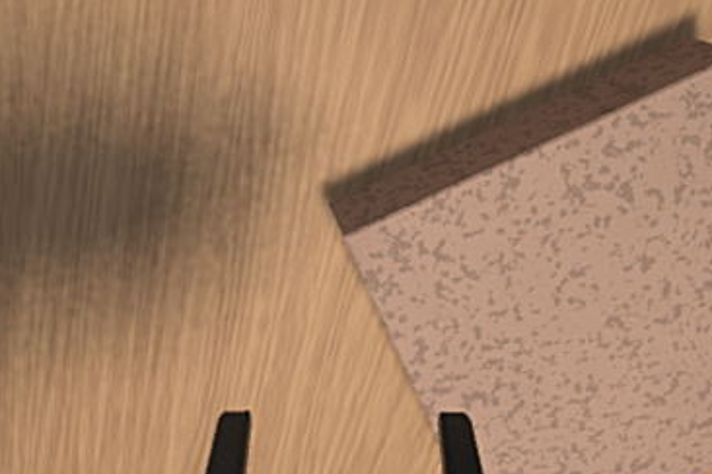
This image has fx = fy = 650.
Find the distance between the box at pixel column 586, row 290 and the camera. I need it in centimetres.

22.0 cm.

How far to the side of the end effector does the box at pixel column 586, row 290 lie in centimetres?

Right 8.2 cm.

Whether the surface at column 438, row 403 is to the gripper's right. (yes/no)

Yes.

